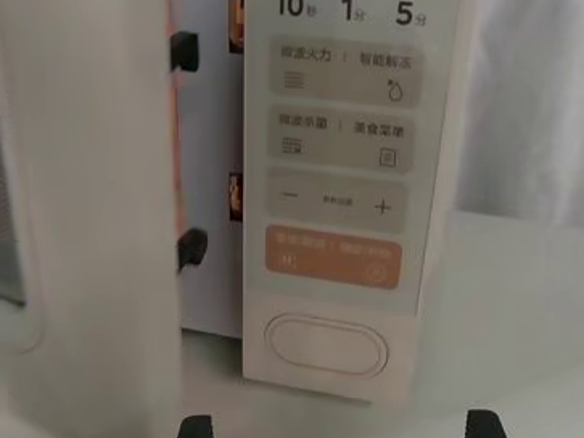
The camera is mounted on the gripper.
Measured end to end, the orange key at [335, 260] is approximately six centimetres.
